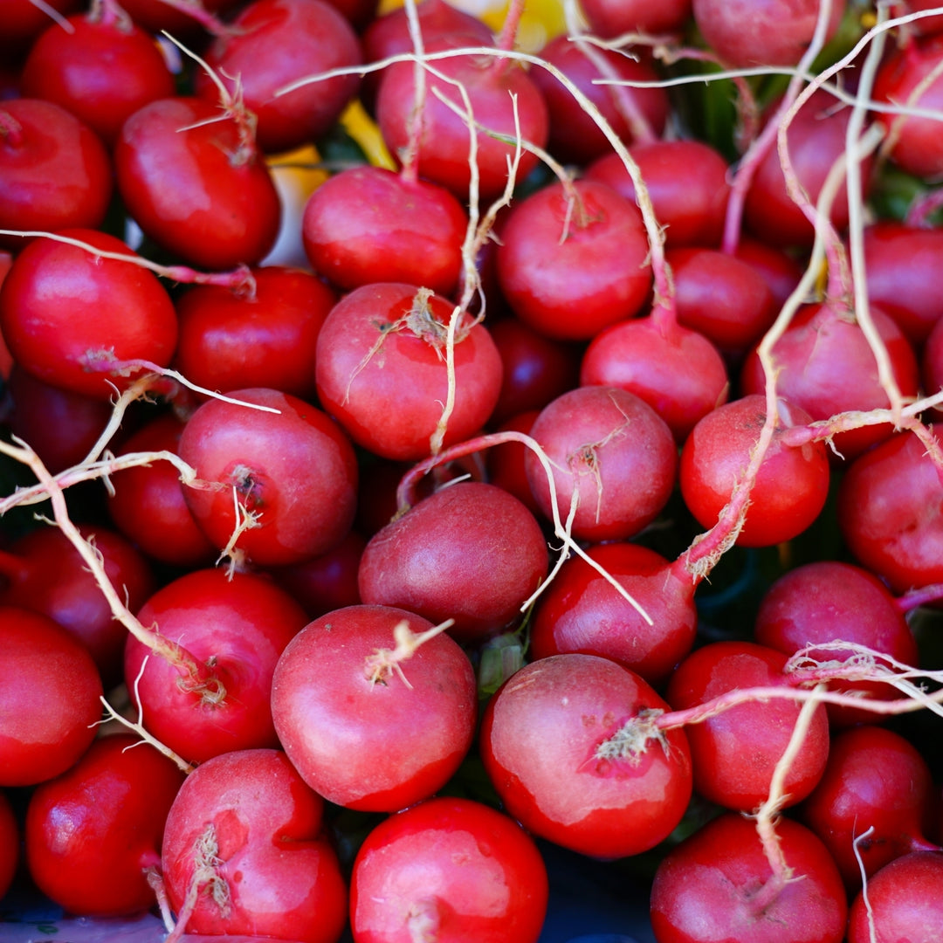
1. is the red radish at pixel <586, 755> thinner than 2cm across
no
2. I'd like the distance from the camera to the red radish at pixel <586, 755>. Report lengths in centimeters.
Approximately 25.2cm.
